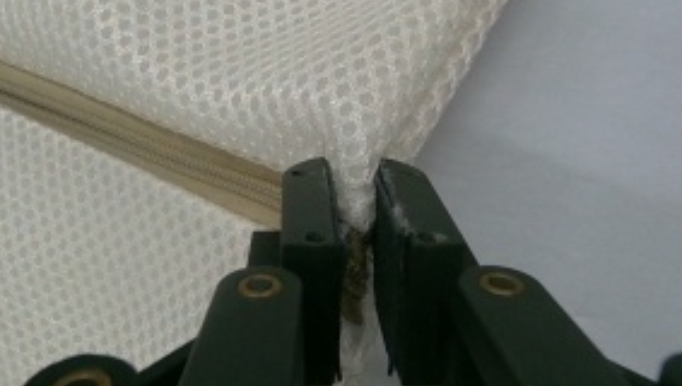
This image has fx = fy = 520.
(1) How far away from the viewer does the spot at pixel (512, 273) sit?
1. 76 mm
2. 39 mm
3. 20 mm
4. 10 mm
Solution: 1.
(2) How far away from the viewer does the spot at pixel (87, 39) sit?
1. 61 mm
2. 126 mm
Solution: 2.
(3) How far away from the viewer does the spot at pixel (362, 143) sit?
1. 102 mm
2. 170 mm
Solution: 1.
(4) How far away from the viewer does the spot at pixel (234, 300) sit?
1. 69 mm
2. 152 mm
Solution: 1.
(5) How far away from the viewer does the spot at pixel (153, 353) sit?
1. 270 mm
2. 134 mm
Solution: 2.
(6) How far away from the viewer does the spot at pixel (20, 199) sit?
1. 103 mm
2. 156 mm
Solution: 2.
